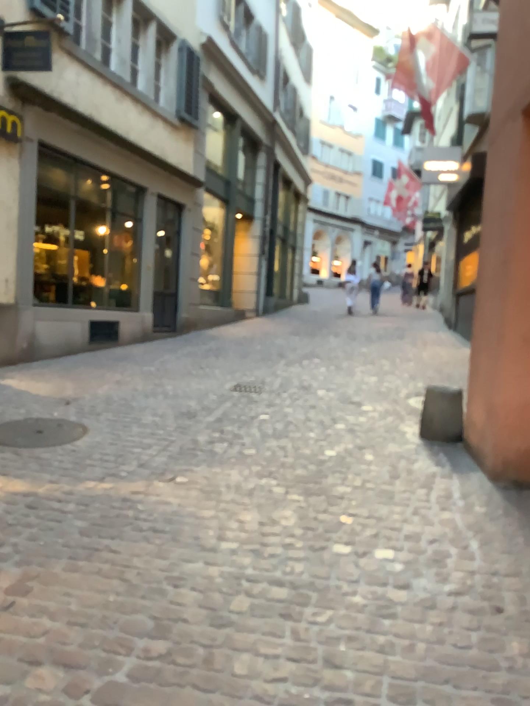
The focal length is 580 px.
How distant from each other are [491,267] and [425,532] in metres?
1.94

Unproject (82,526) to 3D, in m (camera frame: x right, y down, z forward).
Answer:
(-0.89, 0.89, 2.82)

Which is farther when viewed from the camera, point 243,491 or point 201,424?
point 201,424

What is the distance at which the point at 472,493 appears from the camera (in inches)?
130

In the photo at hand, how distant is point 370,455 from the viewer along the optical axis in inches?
155

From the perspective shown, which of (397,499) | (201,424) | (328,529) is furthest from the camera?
(201,424)

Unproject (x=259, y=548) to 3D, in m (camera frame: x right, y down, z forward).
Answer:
(-0.02, 0.93, 2.62)

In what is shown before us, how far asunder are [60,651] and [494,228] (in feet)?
11.3

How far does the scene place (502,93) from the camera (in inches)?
149

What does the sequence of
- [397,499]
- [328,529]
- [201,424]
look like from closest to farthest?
1. [328,529]
2. [397,499]
3. [201,424]

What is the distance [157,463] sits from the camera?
3.74m

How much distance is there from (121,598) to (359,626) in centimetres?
90

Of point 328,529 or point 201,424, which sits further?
point 201,424

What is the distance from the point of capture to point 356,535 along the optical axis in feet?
9.06

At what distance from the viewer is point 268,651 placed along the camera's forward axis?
6.31ft

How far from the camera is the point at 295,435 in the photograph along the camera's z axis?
4355 mm

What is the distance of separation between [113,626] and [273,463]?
6.04ft

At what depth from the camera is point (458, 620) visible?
2105 mm

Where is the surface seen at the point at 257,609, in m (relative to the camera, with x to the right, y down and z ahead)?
(-0.03, 0.99, 2.15)

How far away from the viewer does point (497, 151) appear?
380cm

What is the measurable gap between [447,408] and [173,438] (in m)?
2.05

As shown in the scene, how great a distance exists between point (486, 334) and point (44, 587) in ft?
10.1
